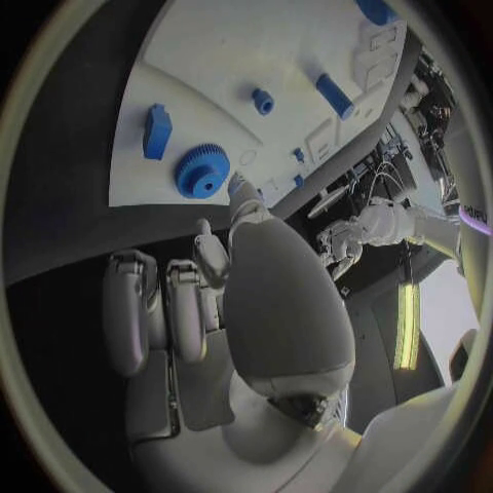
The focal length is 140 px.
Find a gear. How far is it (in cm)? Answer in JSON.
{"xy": [201, 171], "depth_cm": 12.0}
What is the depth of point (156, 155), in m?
0.072
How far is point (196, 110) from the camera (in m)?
0.083
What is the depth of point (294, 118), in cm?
12.9
